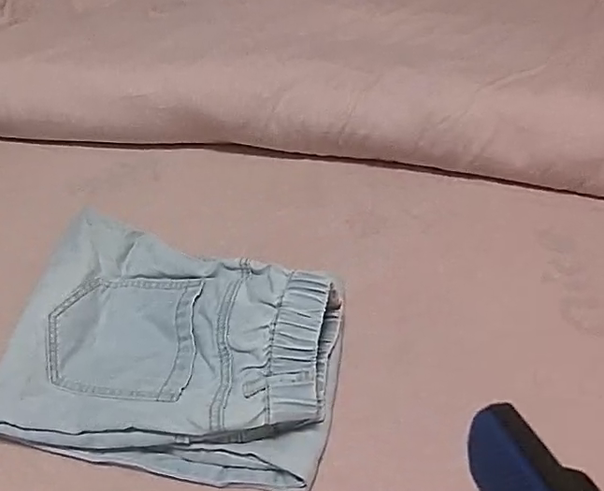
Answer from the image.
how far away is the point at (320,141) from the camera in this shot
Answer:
About 578 mm from the camera.
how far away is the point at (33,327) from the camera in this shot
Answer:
About 386 mm from the camera.
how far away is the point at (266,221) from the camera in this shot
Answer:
About 523 mm from the camera.
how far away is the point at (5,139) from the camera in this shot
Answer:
About 640 mm from the camera.
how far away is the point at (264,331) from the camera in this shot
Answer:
About 383 mm from the camera.
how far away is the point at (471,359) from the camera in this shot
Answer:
About 401 mm from the camera.
